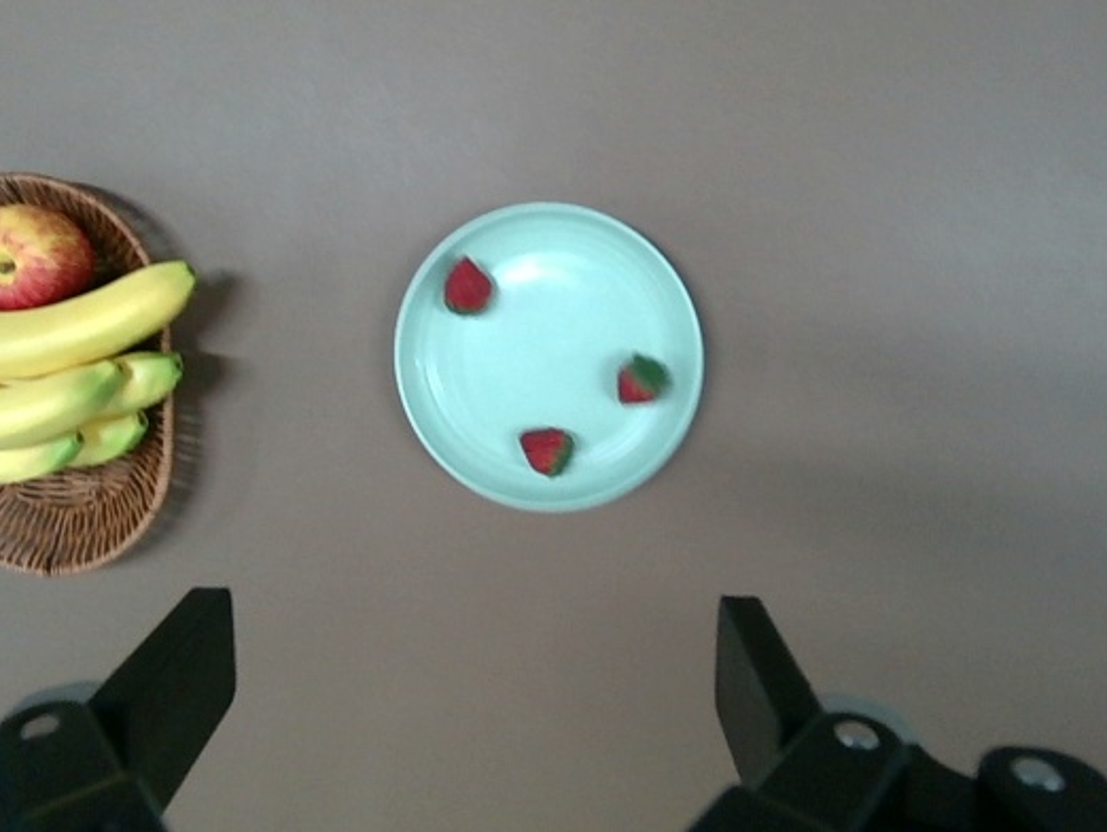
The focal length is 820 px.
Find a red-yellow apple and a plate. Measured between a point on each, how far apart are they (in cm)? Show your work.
Red-yellow apple: at (24, 253), depth ≈ 51.1 cm
Plate: at (490, 376), depth ≈ 55.2 cm
Offset across the image ≈ 30.1 cm
Depth offset = 55.2 − 51.1 = 4.1 cm
Straight-line distance = √(offset across the image² + depth offset²) = √(30.1² + 4.1²) = 30.4 cm
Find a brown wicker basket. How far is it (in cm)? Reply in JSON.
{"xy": [45, 504], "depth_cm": 59.7}
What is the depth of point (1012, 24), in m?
0.499
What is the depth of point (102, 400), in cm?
51.1
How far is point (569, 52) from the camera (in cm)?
52.9
